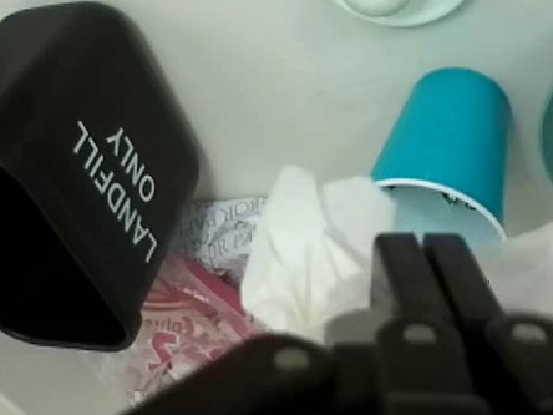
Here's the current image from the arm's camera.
the white crumpled wad near (307, 254) distance from lens: 0.183 m
est. distance the surface at (430, 135) to the white crumpled wad near (307, 254): 0.331 m
the surface at (217, 372)-to-blue cup near (450, 136) depth gap: 0.380 m
camera-to-black bin near (82, 106) distance: 0.561 m
the surface at (115, 242) depth estimate: 0.583 m
the surface at (146, 146) z-depth: 0.626 m
distance camera to the surface at (430, 135): 0.501 m
